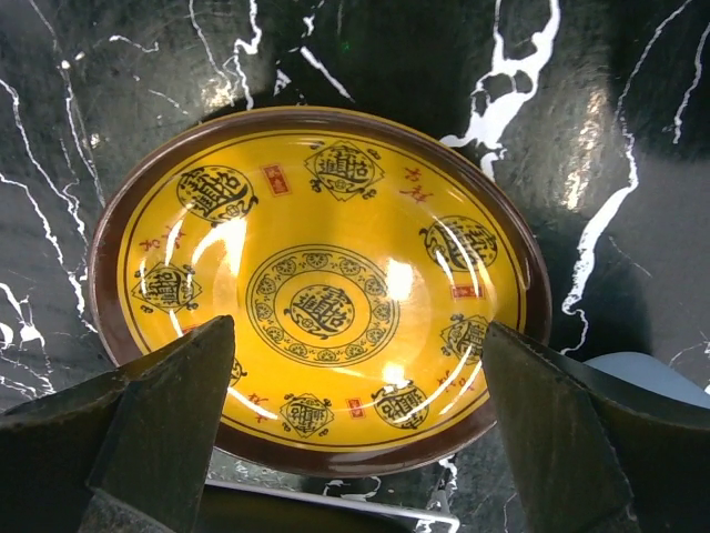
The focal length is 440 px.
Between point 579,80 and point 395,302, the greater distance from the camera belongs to point 395,302.
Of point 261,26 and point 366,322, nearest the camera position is point 261,26.
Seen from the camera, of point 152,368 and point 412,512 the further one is point 412,512.
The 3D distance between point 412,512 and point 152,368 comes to 141 millimetres.
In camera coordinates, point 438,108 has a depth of 121 millimetres.
